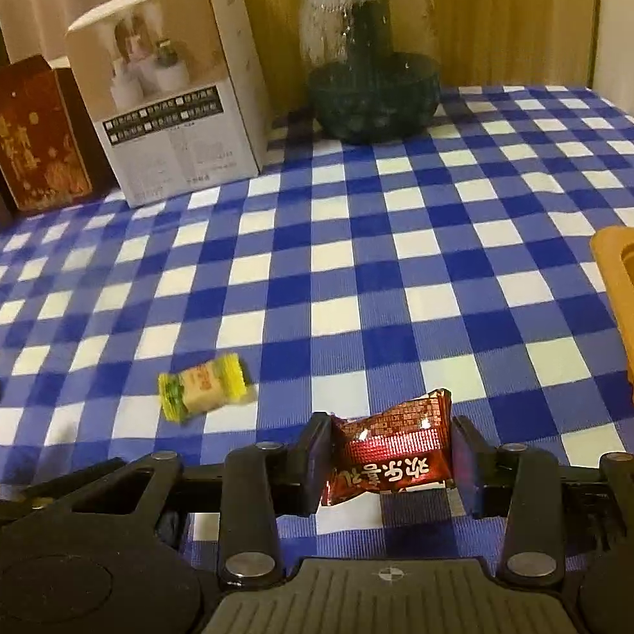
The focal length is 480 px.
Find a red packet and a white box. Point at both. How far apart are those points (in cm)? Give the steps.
Red packet: at (393, 450), depth ≈ 13.3 cm
White box: at (165, 62), depth ≈ 31.1 cm
Gap across the image ≈ 29.4 cm
Depth gap = 31.1 - 13.3 = 17.8 cm
Total distance = √(gap across the image² + depth gap²) = √(29.4² + 17.8²) = 34.4 cm
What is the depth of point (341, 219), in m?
0.338
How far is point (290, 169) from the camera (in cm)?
40.1
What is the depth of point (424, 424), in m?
0.136
